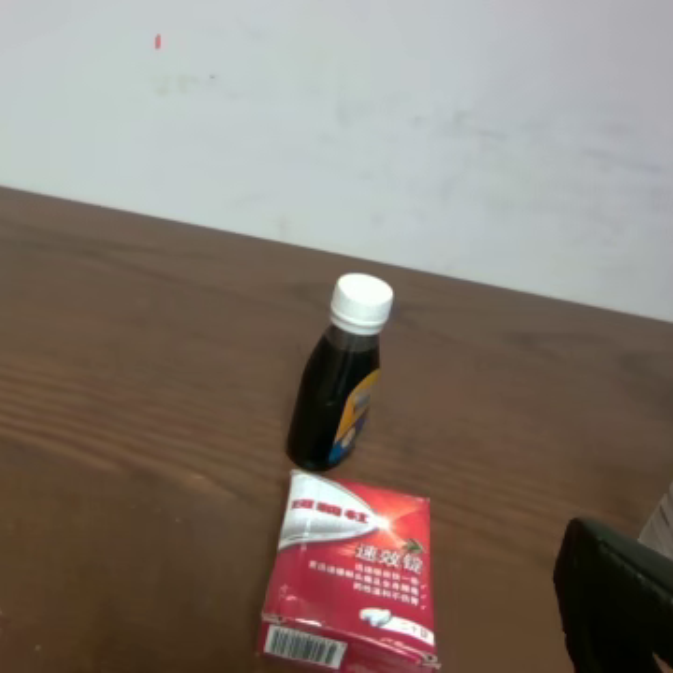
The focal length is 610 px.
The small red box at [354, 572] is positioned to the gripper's right.
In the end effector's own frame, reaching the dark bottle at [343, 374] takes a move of 0.046 m right, 0.086 m down and 0.209 m forward.
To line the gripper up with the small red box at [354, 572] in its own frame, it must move 0.126 m down.
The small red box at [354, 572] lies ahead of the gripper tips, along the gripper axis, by 0.113 m.
